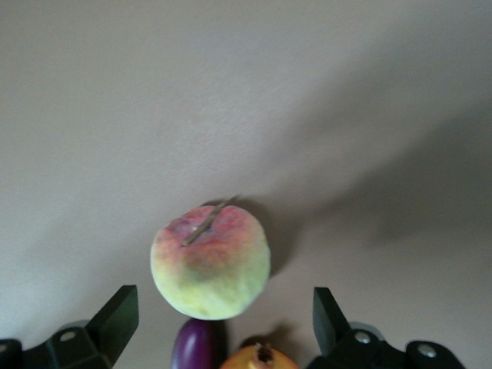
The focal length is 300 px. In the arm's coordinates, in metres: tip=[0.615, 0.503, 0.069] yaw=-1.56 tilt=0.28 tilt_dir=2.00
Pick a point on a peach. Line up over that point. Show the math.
Peach: at (210, 262)
Where the gripper would land: (235, 281)
Gap right in the picture ≈ -0.015 m
Gap up in the picture ≈ 0.011 m
Picture right, in the arm's axes = (cos(yaw), sin(yaw)) = (cos(-1.56), sin(-1.56)) = (0.011, -1.000)
Picture up, in the arm's axes = (-sin(yaw), cos(yaw)) = (1.000, 0.011)
Move = gap right × picture right + gap up × picture up = -0.015 × (0.011, -1.000) + 0.011 × (1.000, 0.011) = (0.011, 0.015) m
Target = tip + move = (0.615, 0.503) + (0.011, 0.015) = (0.626, 0.518) m
Distance to move = √(0.011² + 0.015²) = 0.019 m
Already lined up (within 0.02 m)? 0.019 < 0.02, so yes
